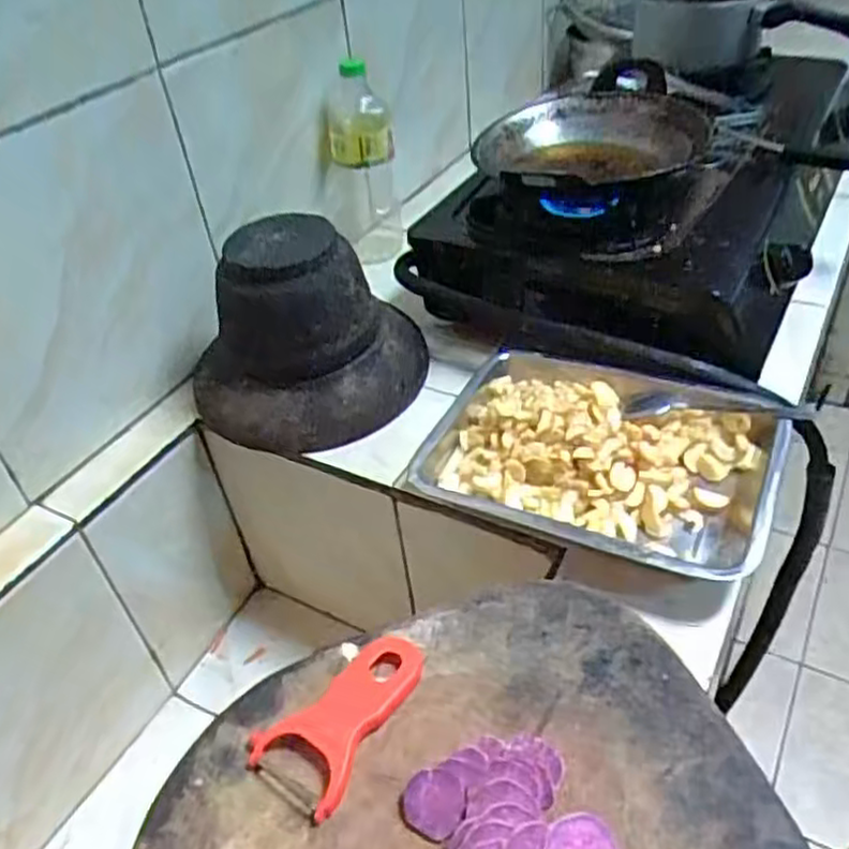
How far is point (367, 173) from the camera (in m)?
0.944
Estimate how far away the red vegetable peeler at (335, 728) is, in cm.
47.5
